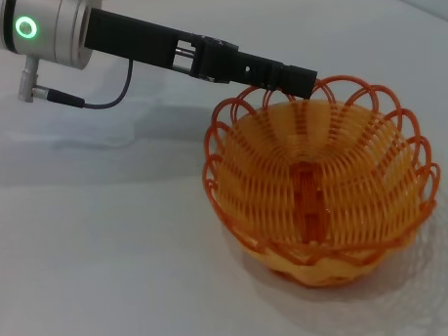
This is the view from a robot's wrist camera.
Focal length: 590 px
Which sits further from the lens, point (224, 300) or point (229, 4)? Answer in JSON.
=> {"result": "point (229, 4)"}
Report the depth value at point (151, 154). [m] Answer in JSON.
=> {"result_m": 0.405}
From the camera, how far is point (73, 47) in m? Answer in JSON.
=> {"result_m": 0.316}
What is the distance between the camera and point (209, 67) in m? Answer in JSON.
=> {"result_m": 0.325}
